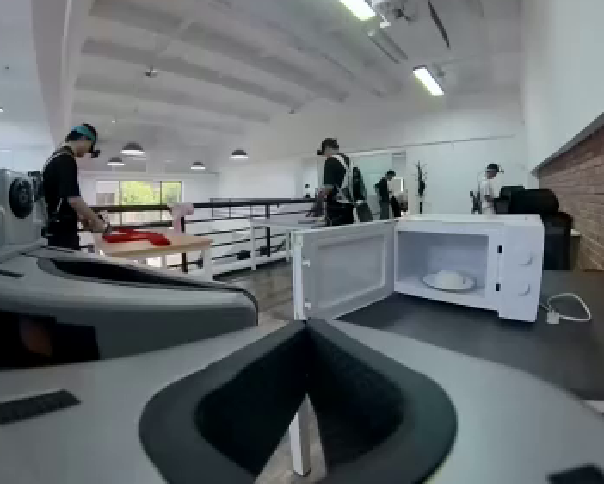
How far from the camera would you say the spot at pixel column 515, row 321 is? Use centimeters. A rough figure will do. 57 centimetres
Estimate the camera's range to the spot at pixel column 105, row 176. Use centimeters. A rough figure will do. 488 centimetres
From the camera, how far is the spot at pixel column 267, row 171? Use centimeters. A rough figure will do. 545 centimetres
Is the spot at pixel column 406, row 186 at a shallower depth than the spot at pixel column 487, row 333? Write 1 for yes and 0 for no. 0
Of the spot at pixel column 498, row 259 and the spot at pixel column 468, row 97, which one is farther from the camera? the spot at pixel column 468, row 97
